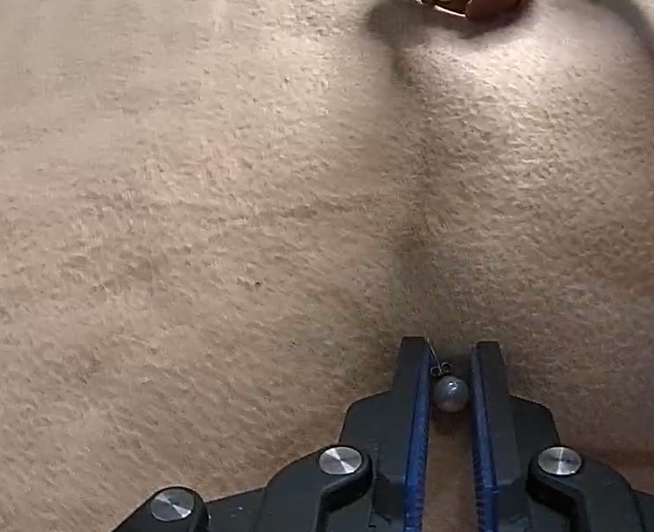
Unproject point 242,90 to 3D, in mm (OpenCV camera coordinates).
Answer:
(-27, -52, 158)

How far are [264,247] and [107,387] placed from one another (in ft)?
0.175

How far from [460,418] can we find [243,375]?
0.165 ft

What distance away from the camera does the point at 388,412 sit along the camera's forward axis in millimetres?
96

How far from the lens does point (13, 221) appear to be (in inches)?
5.54

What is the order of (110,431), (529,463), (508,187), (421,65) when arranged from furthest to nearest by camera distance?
(421,65), (508,187), (110,431), (529,463)

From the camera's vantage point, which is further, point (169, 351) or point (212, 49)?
point (212, 49)

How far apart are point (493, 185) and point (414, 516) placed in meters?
0.095

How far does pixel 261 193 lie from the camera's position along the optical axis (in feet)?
0.466

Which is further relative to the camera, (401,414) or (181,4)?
(181,4)

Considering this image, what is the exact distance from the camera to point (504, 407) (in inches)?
3.75

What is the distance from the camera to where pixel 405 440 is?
87 mm

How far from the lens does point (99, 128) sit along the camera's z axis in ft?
0.503

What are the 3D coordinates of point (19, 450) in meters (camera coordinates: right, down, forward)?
(-0.080, 0.047, 0.115)

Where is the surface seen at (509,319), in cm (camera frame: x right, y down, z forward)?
(4.4, 1.3, 12.5)

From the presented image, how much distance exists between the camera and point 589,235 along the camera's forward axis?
13.3 centimetres

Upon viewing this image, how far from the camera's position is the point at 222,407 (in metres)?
0.119

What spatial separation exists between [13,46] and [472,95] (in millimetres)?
175

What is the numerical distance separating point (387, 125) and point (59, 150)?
0.334 ft

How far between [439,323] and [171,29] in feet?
0.442

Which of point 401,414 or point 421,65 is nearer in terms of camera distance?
point 401,414

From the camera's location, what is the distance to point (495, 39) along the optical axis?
16.6 centimetres

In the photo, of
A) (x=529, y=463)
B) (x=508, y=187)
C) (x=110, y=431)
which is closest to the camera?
(x=529, y=463)
